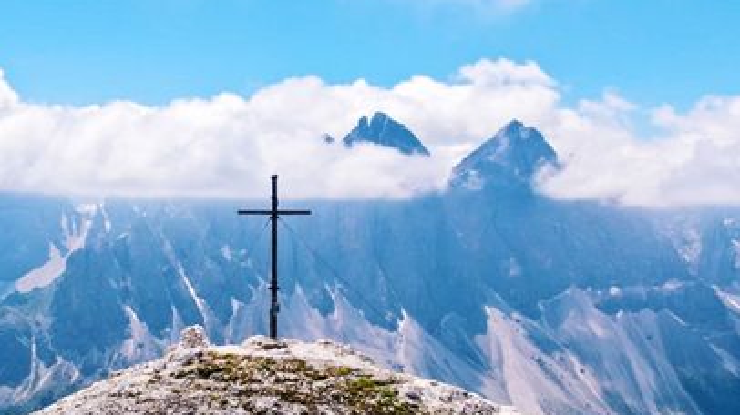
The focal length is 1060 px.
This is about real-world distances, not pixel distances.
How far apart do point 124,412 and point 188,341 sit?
26.4 feet

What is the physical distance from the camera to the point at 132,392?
135 feet

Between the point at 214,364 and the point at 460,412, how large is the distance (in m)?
10.6

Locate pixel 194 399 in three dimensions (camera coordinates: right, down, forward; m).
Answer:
(-6.74, 7.41, 40.24)

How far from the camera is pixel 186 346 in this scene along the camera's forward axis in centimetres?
4674

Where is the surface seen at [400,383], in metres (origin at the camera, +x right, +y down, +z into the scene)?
(1.13, 6.87, 41.40)

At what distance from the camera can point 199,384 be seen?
1632 inches

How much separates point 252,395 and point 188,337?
28.4 ft

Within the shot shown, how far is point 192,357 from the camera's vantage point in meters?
44.8

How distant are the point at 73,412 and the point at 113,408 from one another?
170cm

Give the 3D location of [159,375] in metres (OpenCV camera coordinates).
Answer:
(-8.59, 6.93, 42.79)

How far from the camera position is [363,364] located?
4511 cm

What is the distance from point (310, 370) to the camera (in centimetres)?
4259

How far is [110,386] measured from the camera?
42812 millimetres

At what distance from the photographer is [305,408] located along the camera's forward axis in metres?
39.5

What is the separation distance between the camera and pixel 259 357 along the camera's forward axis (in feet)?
145
